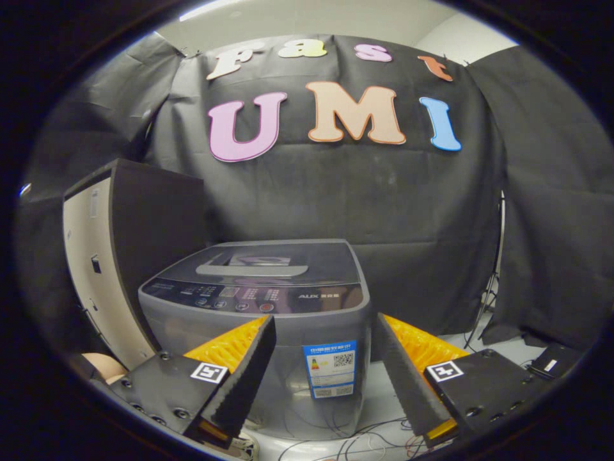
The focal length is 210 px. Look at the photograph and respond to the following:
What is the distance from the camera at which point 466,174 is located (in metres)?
0.57

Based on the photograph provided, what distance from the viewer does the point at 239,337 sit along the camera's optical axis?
10.9 centimetres

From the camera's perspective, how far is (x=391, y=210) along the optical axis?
23.79 inches

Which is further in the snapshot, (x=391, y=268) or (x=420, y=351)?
(x=391, y=268)

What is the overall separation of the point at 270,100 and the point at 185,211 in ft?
1.65

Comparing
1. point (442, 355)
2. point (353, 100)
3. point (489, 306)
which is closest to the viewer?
point (442, 355)

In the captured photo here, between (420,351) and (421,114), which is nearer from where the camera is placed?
(420,351)

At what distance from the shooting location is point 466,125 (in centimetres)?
54.6

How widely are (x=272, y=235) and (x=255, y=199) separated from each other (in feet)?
0.44

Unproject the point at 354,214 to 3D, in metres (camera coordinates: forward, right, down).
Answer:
(0.611, 0.139, -0.054)

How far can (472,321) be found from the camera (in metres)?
0.66

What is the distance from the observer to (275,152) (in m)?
0.60

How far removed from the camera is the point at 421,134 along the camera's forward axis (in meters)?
0.57

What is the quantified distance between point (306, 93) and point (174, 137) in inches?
20.36

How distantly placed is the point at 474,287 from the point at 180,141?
1.34m

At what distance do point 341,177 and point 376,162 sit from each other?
12.5 cm

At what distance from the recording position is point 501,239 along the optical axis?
617mm

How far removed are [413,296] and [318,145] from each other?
662 millimetres

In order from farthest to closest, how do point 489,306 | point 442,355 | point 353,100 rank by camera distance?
point 489,306 > point 353,100 > point 442,355

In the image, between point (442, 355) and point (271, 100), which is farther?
point (271, 100)

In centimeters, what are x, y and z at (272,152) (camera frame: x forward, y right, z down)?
(59.9, -11.2, -27.3)

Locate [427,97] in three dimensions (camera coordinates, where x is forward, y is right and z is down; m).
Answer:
(0.548, 0.440, -0.604)

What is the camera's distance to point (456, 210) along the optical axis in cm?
58.7
